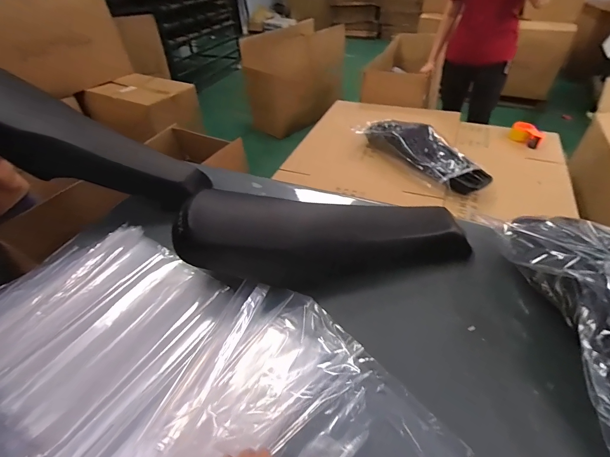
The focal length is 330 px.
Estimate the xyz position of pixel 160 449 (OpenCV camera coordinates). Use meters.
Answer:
(-0.192, 0.294, 0.436)

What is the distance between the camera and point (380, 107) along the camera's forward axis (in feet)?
5.747

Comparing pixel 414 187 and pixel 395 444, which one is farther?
pixel 414 187

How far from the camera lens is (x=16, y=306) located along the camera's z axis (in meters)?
0.660

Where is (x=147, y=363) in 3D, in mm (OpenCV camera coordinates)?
(-268, 230, 558)

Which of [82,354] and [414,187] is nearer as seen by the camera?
[82,354]

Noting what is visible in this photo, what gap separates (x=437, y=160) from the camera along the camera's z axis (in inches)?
48.89

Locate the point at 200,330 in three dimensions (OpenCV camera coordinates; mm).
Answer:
(-194, 190, 607)

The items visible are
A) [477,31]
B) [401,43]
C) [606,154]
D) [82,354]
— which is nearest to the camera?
[82,354]

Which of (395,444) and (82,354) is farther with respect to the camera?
(82,354)

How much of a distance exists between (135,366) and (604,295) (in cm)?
72.6

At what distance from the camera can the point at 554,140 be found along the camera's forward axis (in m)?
1.396

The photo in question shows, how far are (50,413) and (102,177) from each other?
3.013ft

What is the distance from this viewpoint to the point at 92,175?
1185 mm

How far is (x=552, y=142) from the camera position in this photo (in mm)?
1390

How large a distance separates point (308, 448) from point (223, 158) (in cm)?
103.2

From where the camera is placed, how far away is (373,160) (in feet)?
4.734

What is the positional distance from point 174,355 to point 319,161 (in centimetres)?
103.5

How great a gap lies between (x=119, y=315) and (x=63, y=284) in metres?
0.167

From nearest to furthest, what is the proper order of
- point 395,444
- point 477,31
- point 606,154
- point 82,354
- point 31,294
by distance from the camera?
point 395,444
point 82,354
point 31,294
point 606,154
point 477,31

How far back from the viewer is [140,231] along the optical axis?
793 mm

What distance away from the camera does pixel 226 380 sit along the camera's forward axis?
510 mm

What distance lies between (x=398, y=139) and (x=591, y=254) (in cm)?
87.2
